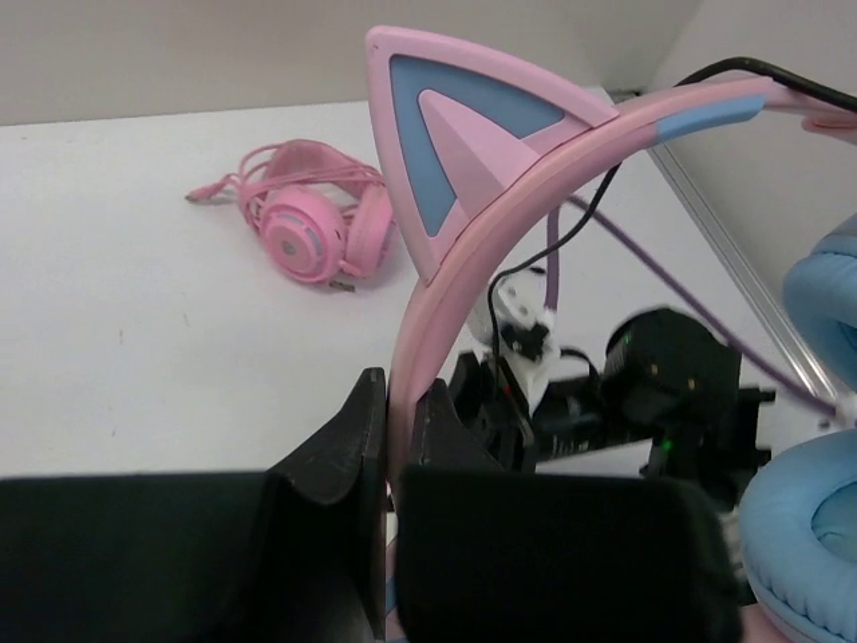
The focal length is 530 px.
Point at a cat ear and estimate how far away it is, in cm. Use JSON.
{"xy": [469, 114], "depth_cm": 11.0}
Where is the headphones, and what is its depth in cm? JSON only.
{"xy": [314, 237], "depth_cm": 54.5}
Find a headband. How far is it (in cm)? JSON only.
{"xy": [486, 139], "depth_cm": 11.1}
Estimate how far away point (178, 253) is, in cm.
60.3
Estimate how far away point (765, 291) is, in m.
0.776
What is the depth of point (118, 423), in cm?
50.3
